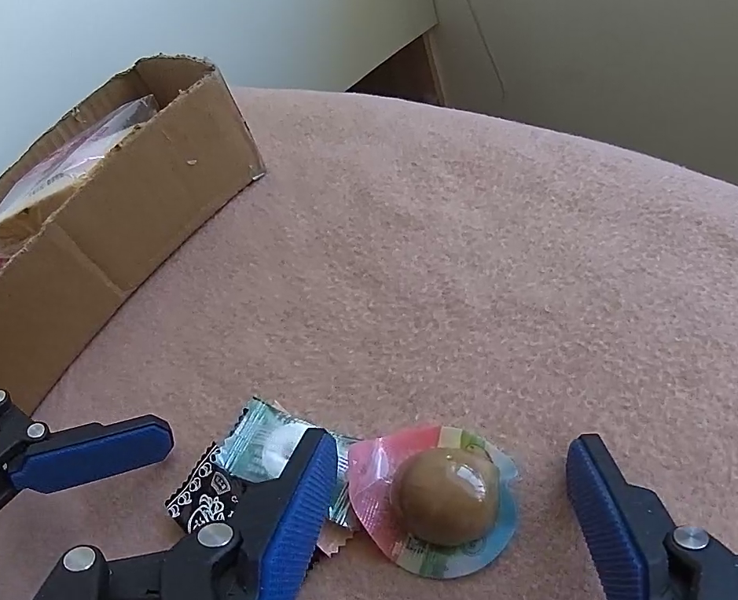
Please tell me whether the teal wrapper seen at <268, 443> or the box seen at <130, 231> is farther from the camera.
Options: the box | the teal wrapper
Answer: the box
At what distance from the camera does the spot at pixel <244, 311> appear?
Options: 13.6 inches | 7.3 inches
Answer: 7.3 inches
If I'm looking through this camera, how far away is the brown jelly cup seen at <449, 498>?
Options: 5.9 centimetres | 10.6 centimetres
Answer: 10.6 centimetres
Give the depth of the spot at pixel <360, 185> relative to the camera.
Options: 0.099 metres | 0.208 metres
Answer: 0.208 metres
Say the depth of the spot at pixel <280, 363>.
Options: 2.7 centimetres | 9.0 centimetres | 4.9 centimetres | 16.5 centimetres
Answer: 16.5 centimetres
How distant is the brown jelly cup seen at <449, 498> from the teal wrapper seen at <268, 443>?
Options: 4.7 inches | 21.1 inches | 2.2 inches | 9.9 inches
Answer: 2.2 inches
